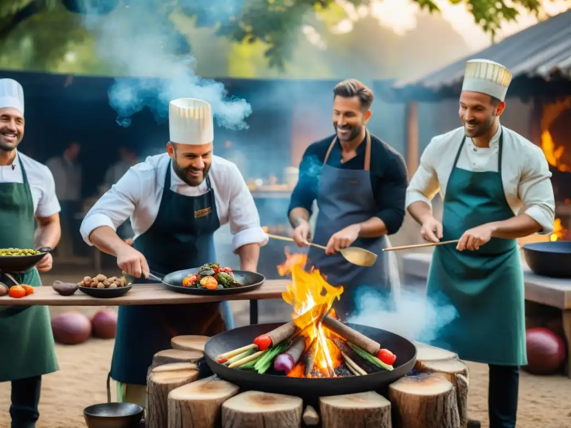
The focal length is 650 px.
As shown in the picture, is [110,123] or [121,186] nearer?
[121,186]

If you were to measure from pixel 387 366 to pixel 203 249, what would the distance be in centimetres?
154

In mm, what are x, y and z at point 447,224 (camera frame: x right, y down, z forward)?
(1067, 68, 4250)

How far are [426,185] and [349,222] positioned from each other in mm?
670

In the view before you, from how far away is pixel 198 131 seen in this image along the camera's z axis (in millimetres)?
3775

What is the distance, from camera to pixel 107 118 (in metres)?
12.6

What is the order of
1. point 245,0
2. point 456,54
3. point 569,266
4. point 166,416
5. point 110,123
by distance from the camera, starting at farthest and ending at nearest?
point 456,54 > point 110,123 > point 245,0 > point 569,266 > point 166,416

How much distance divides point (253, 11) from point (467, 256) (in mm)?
6613

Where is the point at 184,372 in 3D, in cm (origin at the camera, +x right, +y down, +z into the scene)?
(-49, 77, 312)

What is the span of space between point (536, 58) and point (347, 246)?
16.7 feet

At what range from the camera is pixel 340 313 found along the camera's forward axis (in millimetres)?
4711

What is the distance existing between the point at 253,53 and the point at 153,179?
73.7ft

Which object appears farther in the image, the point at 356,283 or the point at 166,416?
the point at 356,283

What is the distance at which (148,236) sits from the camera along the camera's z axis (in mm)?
4004

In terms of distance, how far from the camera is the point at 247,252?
13.7 ft

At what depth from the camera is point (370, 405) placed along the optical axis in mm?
2684

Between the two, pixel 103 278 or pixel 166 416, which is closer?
pixel 166 416

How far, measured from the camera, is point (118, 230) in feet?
37.9

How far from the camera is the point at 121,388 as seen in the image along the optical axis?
3.98 metres

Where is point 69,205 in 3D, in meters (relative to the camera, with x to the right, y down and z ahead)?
(-4.11, -0.16, 12.27)

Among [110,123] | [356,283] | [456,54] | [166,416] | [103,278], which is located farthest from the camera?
[456,54]

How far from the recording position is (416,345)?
3.49 m

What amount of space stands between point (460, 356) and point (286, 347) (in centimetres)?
148
